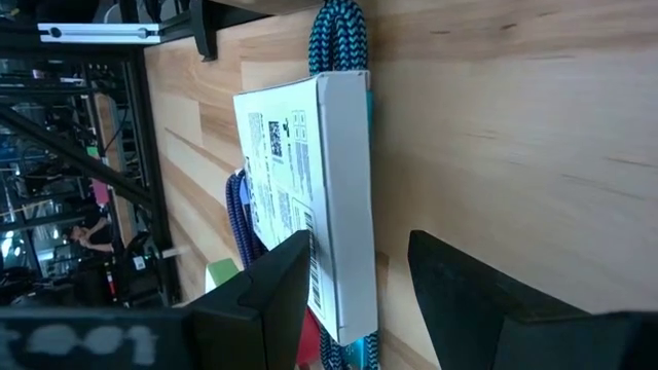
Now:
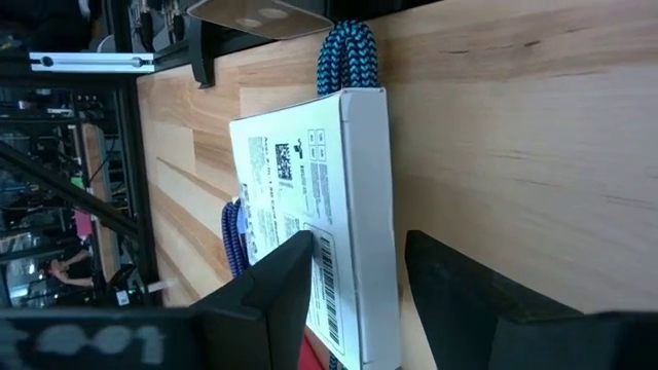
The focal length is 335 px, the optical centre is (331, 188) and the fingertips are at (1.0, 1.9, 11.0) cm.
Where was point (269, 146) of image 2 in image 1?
[264, 123]
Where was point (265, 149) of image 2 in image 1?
[261, 125]
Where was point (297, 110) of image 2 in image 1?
[284, 90]
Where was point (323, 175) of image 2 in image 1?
[305, 154]
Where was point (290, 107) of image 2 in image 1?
[278, 86]
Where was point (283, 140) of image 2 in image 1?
[274, 118]
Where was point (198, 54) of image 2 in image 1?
[201, 27]
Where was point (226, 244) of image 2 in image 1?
[230, 214]
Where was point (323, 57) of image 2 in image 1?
[313, 35]
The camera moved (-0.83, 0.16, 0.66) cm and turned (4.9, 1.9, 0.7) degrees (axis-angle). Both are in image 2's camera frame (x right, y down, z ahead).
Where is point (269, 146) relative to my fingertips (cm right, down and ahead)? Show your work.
Same point in image 1: (264, 123)
Lens distortion: small, but the parallax is too slight for a reliable depth
Depth ≈ 12.8 cm
Right of the camera = (x − centre x) × depth ÷ focal length = (269 − 331) × 12.8 ÷ 335 = -2.4 cm
Down from the camera = (y − centre y) × depth ÷ focal length = (146 − 188) × 12.8 ÷ 335 = -1.6 cm
Offset = (right, down, depth) − fingertips = (-2.4, -1.6, 12.8) − (1.0, 1.9, 11.0) = (-3.4, -3.5, 1.8) cm
If I closed now, would that point be between the fingertips? no
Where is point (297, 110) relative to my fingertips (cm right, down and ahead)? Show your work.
Same point in image 1: (284, 90)
Lens distortion: small
With the camera's turn undone = (284, 90) rotated by (-4.9, -1.9, -0.7) degrees = (273, 121)
Parallax in x = 273 − 297 = -24 px
Pixels from centre = 273 − 331 = -58 px
Depth = (focal length × move right − pixels from centre × move ahead) ÷ parallax = (335 × (-0.83) − (-58) × 0.66) ÷ (-24) = (-278.05 − (-38.28)) ÷ (-24) = -239.77 ÷ (-24) = 10.0 cm
Right of the camera = (x − centre x) × depth ÷ focal length = (297 − 331) × 10.0 ÷ 335 = -1.0 cm
Down from the camera = (y − centre y) × depth ÷ focal length = (110 − 188) × 10.0 ÷ 335 = -2.3 cm
Offset = (right, down, depth) − fingertips = (-1.0, -2.3, 10.0) − (1.0, 1.9, 11.0) = (-2.0, -4.2, -1.0) cm
If I closed now, would that point be between the fingertips? no
